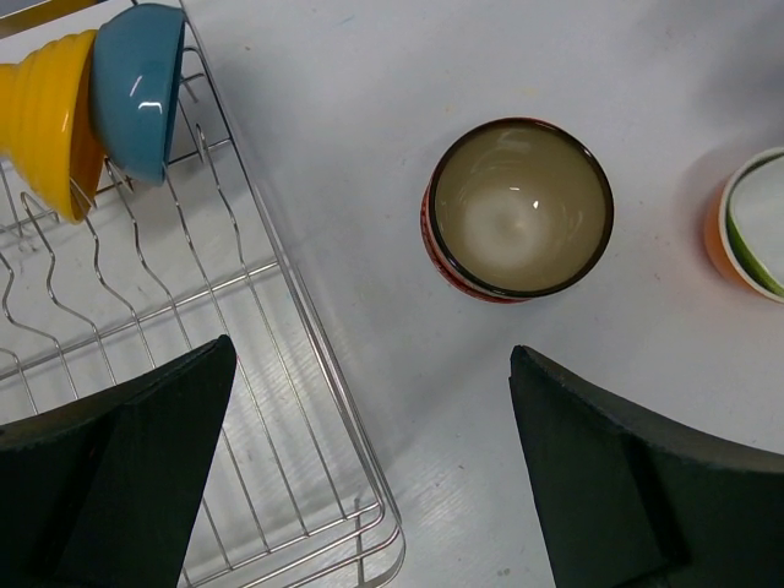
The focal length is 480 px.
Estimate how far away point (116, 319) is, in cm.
38.5
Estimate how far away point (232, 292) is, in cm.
38.8
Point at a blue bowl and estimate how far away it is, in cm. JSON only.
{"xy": [137, 54], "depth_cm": 27.6}
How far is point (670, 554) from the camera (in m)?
0.066
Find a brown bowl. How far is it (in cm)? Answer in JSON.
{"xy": [518, 211], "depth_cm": 34.1}
